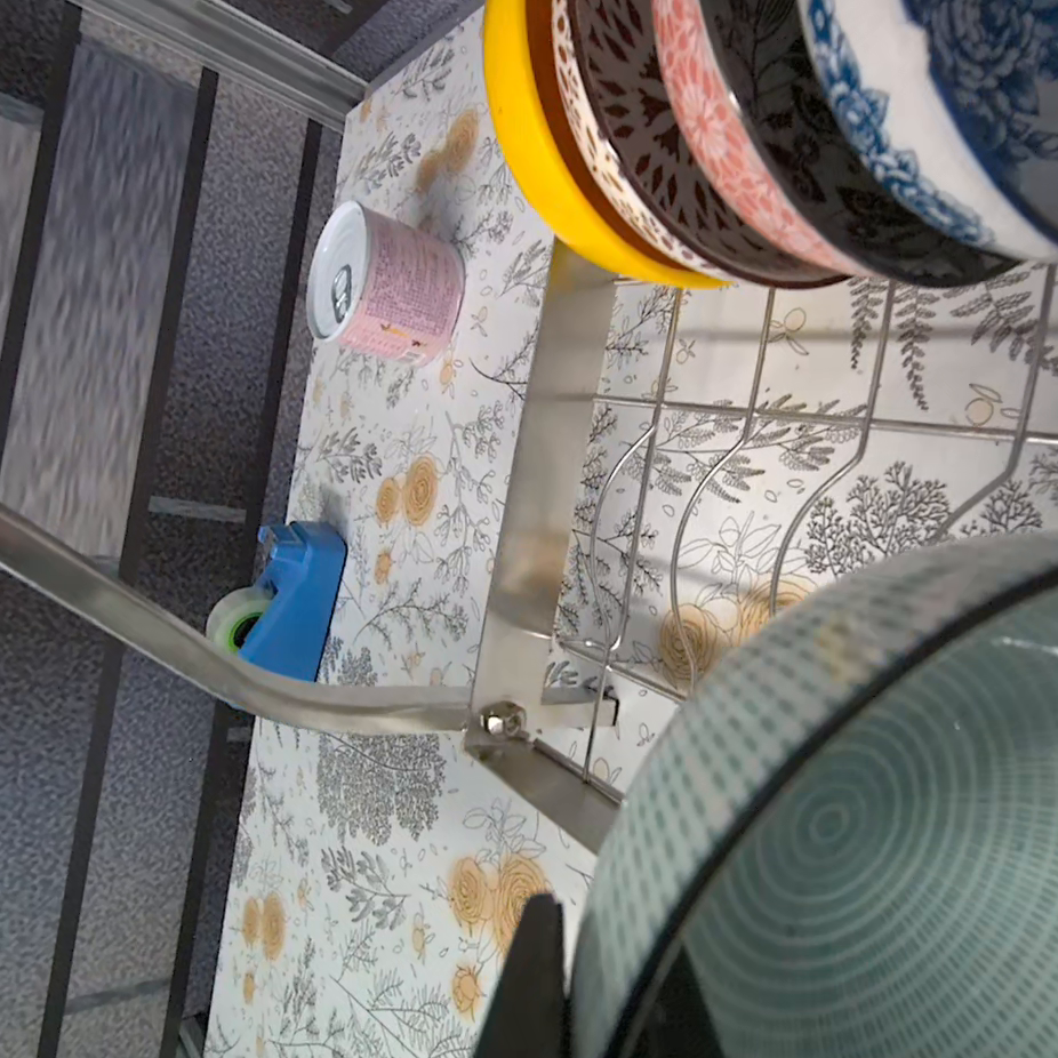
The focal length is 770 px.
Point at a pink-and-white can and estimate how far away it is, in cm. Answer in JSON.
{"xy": [382, 270], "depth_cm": 41.4}
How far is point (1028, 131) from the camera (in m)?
0.174
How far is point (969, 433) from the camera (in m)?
0.218
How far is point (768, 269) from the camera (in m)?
0.183
